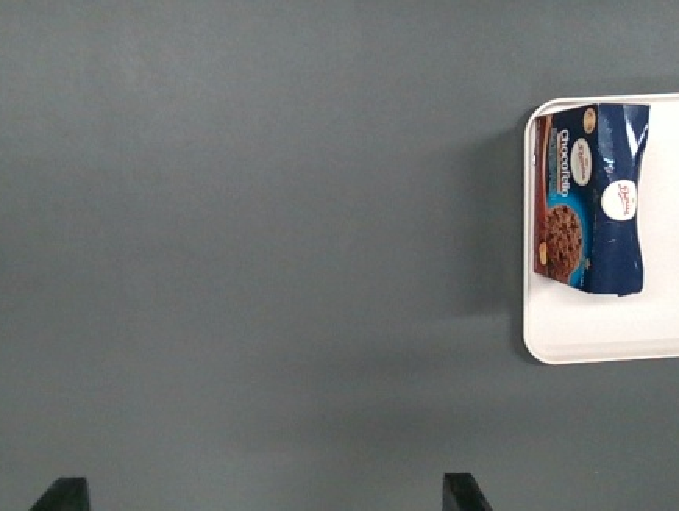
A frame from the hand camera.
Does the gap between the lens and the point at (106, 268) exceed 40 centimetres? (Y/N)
Y
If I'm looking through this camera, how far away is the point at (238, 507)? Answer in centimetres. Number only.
58.0
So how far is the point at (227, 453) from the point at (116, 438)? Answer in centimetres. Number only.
10.6
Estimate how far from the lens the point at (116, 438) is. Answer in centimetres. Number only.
55.4
